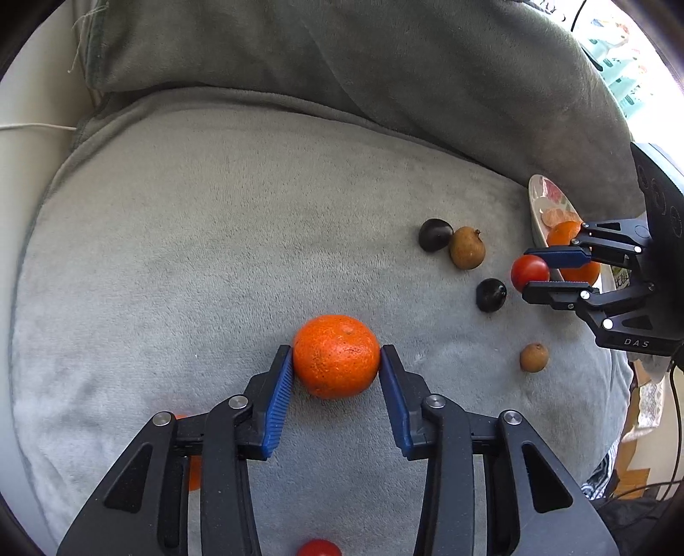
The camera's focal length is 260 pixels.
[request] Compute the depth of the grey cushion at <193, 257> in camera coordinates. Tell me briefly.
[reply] 13.0 cm.
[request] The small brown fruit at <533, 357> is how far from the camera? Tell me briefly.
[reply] Roughly 15.4 cm from the viewpoint.
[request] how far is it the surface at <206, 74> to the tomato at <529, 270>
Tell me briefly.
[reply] That's roughly 28.8 cm.
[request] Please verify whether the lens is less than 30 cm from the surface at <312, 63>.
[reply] Yes.
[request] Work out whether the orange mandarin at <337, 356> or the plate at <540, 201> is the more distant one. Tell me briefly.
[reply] The plate is the farther one.
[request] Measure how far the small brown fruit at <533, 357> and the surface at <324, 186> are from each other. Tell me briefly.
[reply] Approximately 20.1 cm.
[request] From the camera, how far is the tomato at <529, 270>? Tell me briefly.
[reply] That's 15.0 cm.
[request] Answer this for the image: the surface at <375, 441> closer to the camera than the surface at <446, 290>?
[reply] Yes.
